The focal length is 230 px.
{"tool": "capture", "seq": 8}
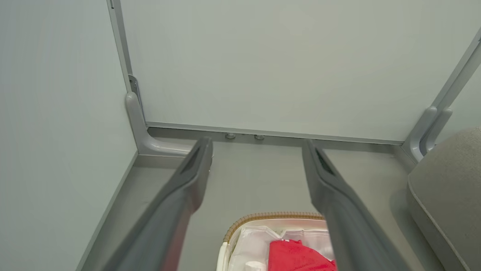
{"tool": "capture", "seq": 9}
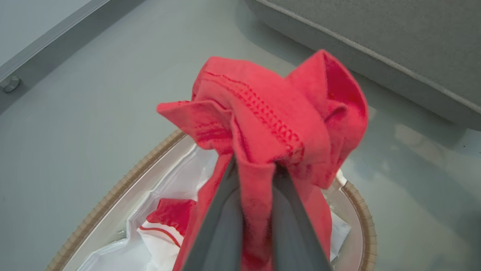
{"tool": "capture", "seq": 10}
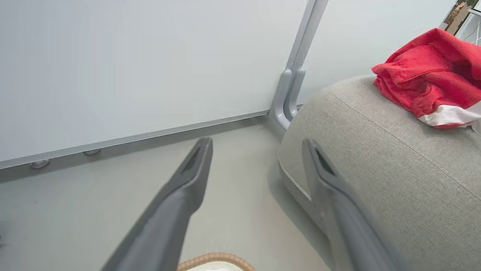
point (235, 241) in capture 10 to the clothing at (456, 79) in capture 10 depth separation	7.0 inches
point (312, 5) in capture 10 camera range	23.6 inches
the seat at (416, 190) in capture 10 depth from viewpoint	12.4 inches
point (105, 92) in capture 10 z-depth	18.2 inches
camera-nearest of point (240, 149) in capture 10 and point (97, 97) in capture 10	Point (97, 97) in capture 10
